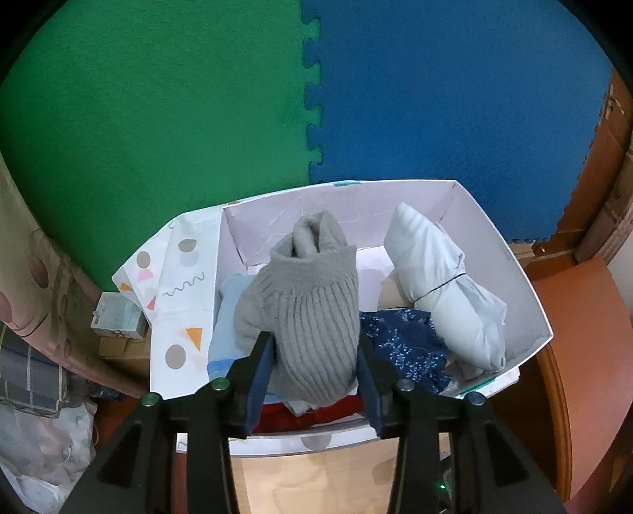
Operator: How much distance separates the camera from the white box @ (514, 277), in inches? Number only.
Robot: 8
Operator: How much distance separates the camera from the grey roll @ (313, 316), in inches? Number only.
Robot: 4
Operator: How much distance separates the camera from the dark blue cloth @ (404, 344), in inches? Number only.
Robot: 7
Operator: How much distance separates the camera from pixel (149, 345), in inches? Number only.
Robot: 19
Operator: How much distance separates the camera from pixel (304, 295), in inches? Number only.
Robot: 4
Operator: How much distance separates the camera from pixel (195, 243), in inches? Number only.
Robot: 14
